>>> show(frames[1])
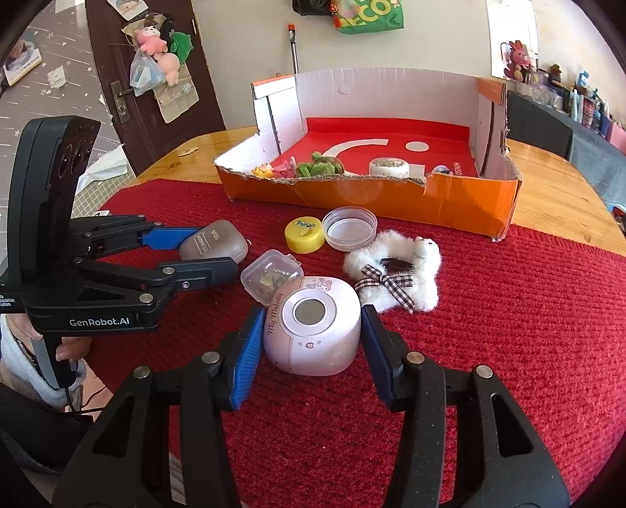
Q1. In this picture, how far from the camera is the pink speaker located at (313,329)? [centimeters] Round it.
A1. I'd say 10 cm.

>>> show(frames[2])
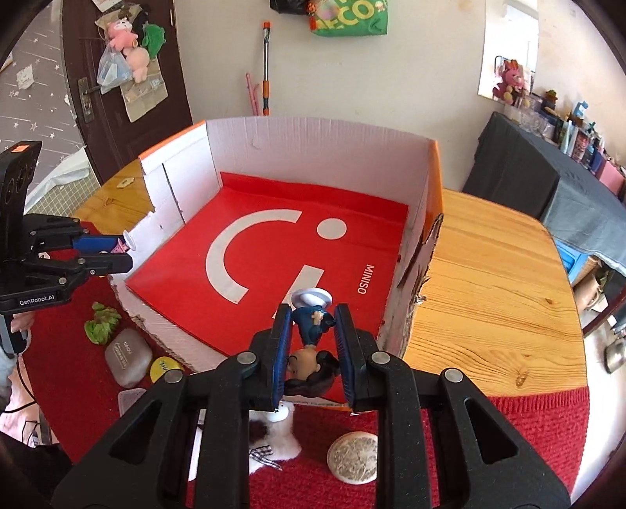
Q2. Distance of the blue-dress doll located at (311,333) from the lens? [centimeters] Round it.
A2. Around 11 cm.

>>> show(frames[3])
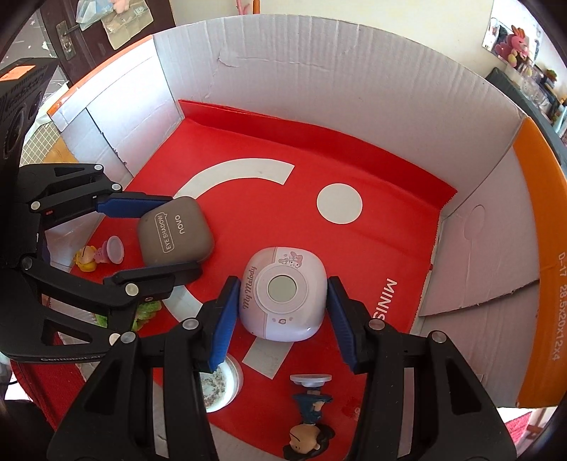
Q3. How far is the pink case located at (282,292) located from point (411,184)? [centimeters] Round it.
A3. Looks like 12 cm.

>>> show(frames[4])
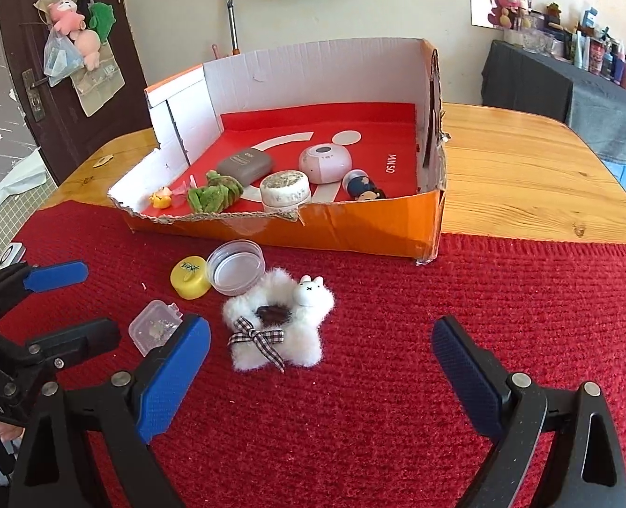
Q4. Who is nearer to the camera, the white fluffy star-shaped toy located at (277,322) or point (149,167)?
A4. The white fluffy star-shaped toy located at (277,322) is closest.

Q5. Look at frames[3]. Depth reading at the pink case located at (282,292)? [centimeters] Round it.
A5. Its depth is about 10 cm.

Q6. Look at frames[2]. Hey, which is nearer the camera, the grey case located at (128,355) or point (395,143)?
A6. Going with the grey case located at (128,355).

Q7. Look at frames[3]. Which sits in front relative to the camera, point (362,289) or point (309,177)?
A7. Going with point (362,289).

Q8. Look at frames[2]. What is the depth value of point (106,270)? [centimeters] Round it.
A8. Estimated at 14 cm.

